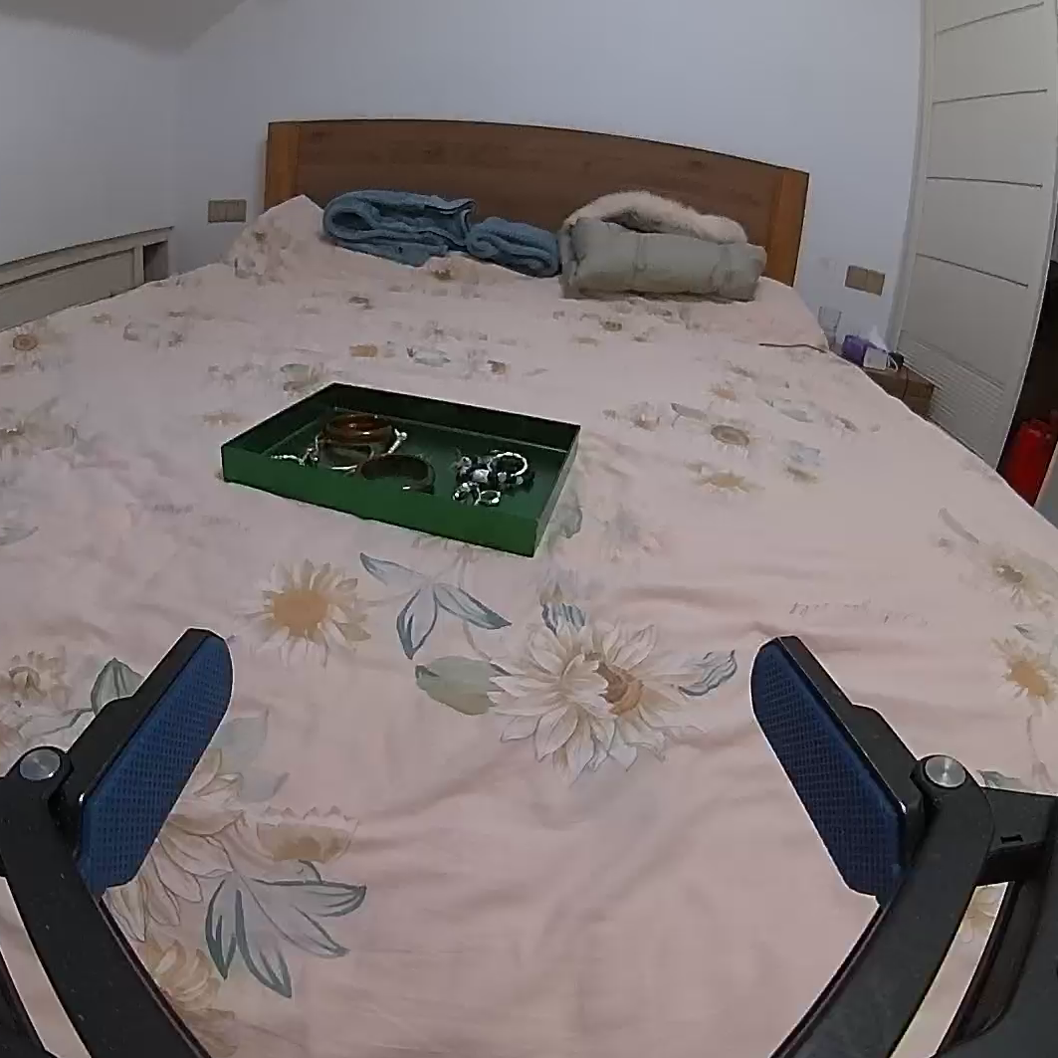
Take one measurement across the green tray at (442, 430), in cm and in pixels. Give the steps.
Actual span ≈ 31.0 cm
Edges: (258, 423), (559, 492)
Apparent span = sqrt((559 - 258)^2 + (492 - 423)^2) = 309 px
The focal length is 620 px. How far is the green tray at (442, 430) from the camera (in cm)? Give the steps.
Distance = focal length * actual span / apparent span = 620 * 31.0 / 309 = 62.2 cm
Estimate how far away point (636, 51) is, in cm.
167.7
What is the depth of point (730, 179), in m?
1.775
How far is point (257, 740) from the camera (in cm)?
28.4
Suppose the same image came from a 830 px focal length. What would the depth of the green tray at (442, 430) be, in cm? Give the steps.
Distance = focal length * actual span / apparent span = 830 * 31.0 / 309 = 83.3 cm
